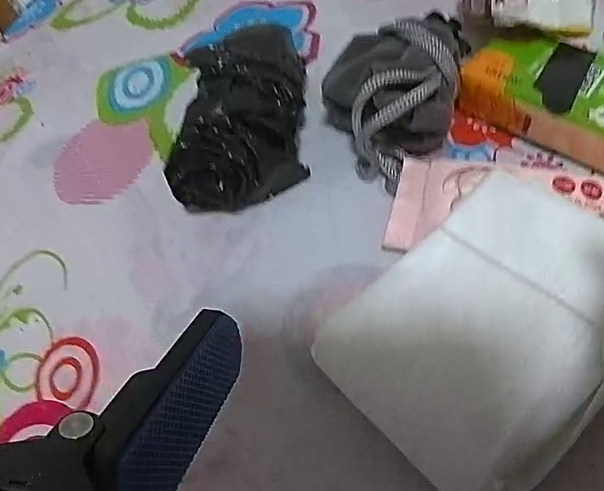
Operator: How far away does the floral-clothed desk at (107, 295) sit from the point where this was shot? In inches, please. No need to be exact. Leave out the unit.
Robot: 8
Operator: Which is at a greater distance from the camera, pixel (555, 181) or pixel (586, 385)?
Robot: pixel (555, 181)
Operator: Okay, pixel (7, 92) versus the white soft pack at (492, 353): which one's closer to the camera?
Robot: white soft pack at (492, 353)
Operator: What's the depth to pixel (481, 97)? In inches, please. No need to be exact. Leave out the unit.
Robot: 8
Operator: please estimate depth for pixel (137, 266)
In inches, please. No need to be exact. Leave out the unit.
Robot: 8
